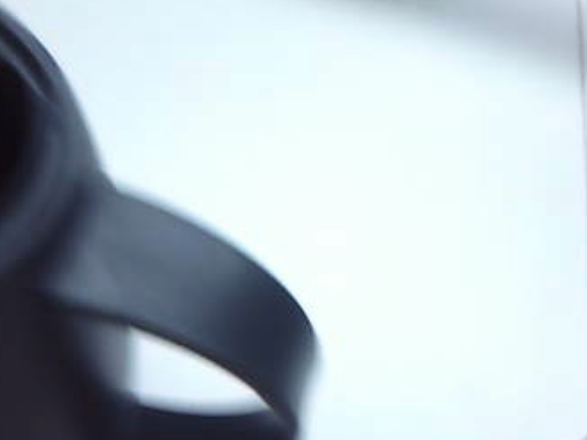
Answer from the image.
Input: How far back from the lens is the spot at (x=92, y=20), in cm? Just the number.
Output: 39.2
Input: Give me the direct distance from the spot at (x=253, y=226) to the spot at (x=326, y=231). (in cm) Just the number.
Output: 3.3
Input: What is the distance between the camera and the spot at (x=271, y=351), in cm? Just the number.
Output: 18.1
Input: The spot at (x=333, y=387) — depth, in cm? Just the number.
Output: 32.5
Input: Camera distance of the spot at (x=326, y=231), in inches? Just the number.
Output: 14.3
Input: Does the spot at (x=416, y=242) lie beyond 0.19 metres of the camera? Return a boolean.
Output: true
